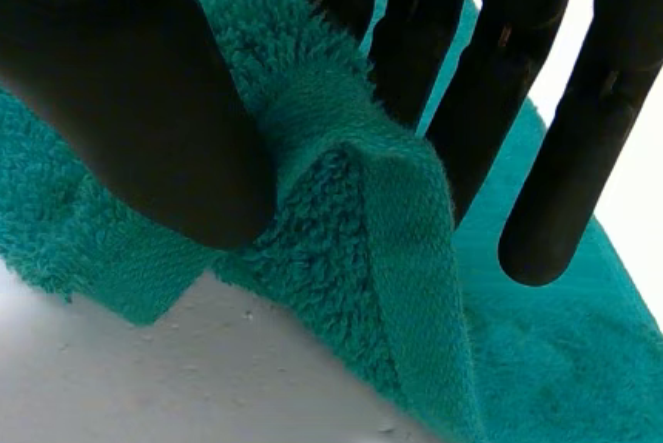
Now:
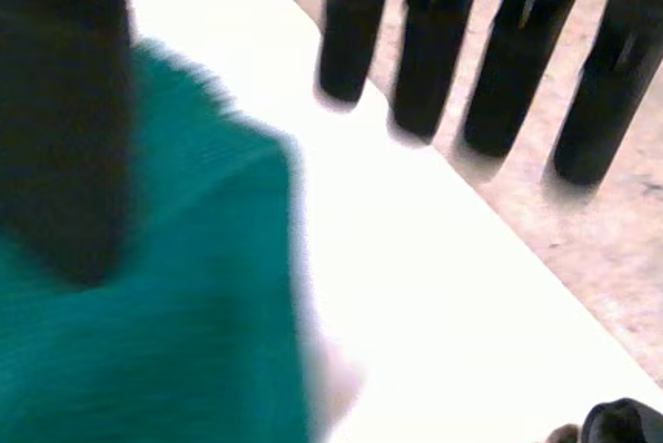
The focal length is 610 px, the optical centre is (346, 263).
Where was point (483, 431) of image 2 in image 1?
out of view
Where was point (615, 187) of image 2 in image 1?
out of view
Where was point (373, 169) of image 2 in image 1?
out of view
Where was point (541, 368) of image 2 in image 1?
out of view
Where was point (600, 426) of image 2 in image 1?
out of view
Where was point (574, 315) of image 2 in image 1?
out of view
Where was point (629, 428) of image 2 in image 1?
out of view
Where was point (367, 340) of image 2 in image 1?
out of view
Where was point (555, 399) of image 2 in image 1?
out of view
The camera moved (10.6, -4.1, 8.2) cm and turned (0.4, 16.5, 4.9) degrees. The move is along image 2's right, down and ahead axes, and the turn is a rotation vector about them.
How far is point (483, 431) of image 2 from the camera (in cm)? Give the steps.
In image 1: out of view, so can't triangulate
Depth by eye: about 29.7 cm
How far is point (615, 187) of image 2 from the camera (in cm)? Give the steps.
In image 1: out of view, so can't triangulate
Depth by eye: about 48.9 cm
